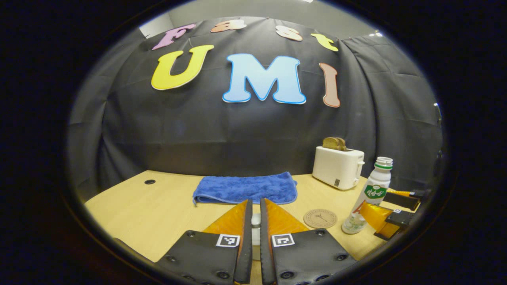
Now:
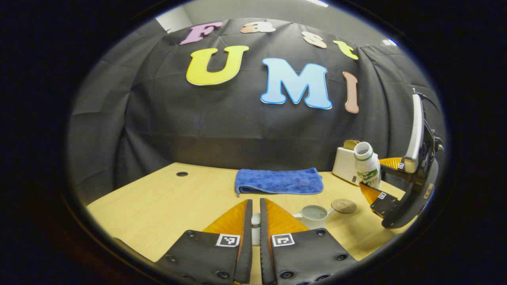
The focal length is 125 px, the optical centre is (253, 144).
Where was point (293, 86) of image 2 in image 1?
[259, 82]
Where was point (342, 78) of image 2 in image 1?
[318, 69]
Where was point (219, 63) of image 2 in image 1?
[182, 65]
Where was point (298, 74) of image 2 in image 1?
[266, 68]
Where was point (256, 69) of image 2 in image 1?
[221, 67]
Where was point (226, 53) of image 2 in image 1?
[191, 54]
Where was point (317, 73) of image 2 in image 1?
[287, 66]
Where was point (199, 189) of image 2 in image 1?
[161, 198]
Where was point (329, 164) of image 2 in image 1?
[308, 166]
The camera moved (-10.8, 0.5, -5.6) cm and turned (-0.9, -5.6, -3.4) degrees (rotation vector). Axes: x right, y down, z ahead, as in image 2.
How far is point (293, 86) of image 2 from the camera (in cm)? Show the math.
Same point in image 1: (259, 82)
Lens distortion: too large to triangulate
Depth by eye ≈ 57.7 cm
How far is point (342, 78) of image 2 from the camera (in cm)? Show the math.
Same point in image 1: (318, 69)
Lens distortion: too large to triangulate
Depth by eye ≈ 53.9 cm
